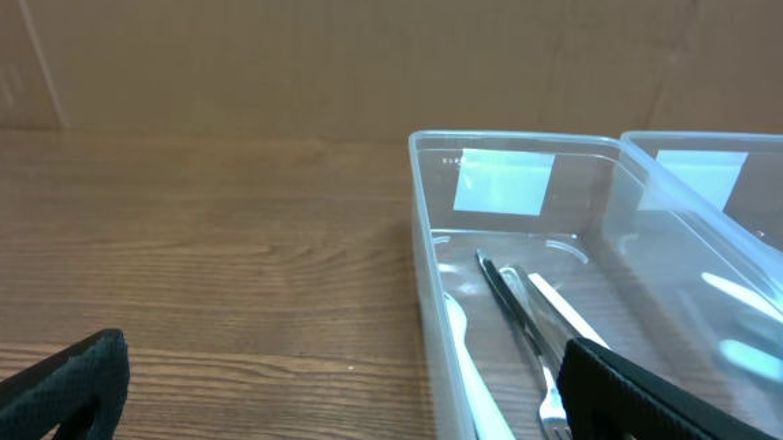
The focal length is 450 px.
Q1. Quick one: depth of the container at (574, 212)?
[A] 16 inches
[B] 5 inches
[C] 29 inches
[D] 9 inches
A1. A

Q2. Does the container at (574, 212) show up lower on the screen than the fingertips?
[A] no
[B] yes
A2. A

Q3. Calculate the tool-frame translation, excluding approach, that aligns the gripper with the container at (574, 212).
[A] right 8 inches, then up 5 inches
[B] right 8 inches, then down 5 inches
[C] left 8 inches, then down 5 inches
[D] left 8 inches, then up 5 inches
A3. B

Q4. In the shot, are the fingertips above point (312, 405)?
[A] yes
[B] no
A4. A

